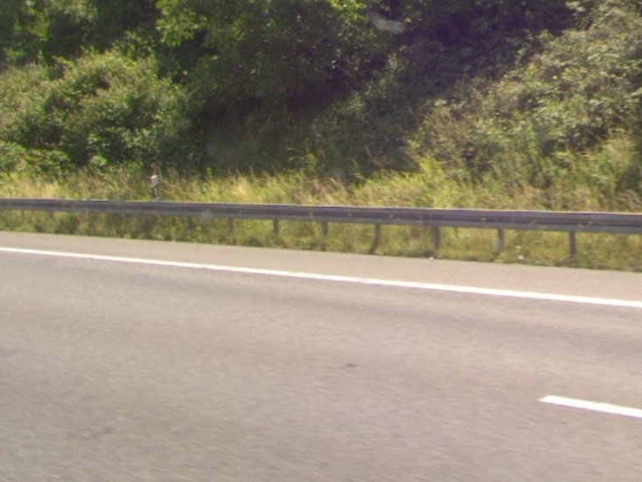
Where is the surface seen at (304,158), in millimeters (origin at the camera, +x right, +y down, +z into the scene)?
(-391, -2094, 22880)

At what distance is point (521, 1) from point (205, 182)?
33.4 feet

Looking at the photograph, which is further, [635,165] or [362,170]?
[362,170]

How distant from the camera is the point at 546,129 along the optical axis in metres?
17.5

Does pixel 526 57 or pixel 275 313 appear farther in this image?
pixel 526 57

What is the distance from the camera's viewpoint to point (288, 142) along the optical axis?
77.3 feet

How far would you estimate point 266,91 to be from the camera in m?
23.1

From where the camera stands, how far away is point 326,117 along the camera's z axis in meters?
23.9

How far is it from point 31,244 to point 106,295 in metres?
8.11

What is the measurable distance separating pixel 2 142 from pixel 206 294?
68.8ft

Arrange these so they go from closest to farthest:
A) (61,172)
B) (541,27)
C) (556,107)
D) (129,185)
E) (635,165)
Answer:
(635,165), (556,107), (541,27), (129,185), (61,172)

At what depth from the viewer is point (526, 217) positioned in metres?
13.7

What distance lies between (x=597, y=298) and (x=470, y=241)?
5379mm

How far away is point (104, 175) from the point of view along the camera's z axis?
26229 millimetres

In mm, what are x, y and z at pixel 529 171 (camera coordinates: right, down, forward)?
(4161, -1299, 16626)

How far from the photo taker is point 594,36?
1990 centimetres

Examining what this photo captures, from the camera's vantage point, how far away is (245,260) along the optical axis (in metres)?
14.6

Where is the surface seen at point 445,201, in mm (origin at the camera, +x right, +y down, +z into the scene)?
(2360, -715, 16072)

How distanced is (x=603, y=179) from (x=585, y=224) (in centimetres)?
266

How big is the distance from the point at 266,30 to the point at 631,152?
10.7 meters

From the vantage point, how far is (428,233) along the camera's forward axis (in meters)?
15.4

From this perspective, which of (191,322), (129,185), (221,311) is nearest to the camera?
(191,322)
